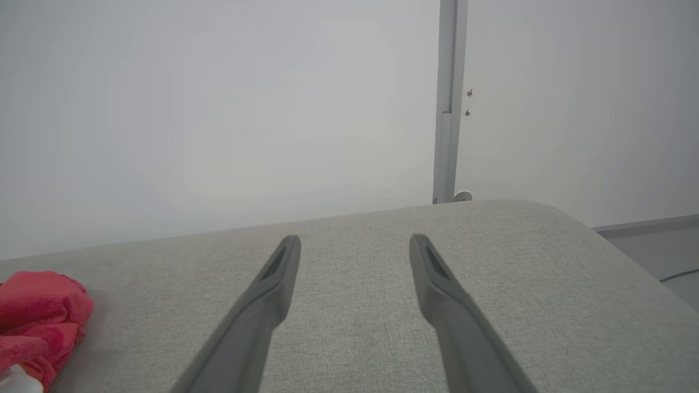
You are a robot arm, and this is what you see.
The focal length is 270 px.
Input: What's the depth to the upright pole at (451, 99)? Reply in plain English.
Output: It's about 53.3 cm away.
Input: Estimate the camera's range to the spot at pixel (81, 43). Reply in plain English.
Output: Roughly 41.6 cm.
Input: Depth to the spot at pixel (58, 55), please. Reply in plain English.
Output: About 41.9 cm.
